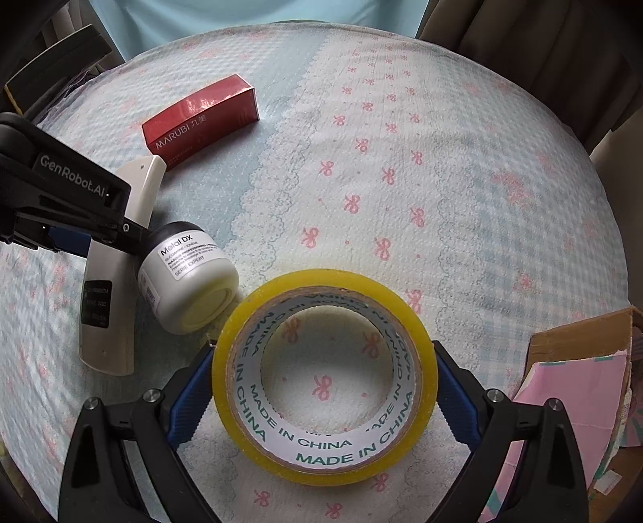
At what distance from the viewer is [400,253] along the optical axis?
15.7 cm

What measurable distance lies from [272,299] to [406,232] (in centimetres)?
10.8

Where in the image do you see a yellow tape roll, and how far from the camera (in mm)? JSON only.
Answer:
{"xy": [322, 374], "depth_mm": 137}

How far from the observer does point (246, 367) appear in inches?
4.16

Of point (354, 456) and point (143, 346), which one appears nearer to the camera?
point (354, 456)

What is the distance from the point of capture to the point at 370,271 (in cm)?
15.3

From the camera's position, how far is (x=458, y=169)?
0.591 ft

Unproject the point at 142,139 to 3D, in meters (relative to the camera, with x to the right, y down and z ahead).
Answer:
(-0.202, -0.152, 0.190)

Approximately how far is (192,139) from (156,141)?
0.03m

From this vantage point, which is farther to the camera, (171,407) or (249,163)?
(249,163)

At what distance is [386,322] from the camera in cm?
10.1

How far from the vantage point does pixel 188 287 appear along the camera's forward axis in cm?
10.4

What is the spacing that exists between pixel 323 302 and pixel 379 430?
0.225ft

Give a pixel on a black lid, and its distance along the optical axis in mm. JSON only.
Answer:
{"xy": [159, 235], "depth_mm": 110}

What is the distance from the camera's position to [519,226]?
0.543 ft

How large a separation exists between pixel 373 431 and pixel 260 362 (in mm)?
68

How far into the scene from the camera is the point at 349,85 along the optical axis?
0.21 meters

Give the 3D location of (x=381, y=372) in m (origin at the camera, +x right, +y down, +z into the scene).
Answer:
(0.035, 0.058, 0.136)

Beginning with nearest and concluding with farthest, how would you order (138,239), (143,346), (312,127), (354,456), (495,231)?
1. (354,456)
2. (138,239)
3. (143,346)
4. (495,231)
5. (312,127)
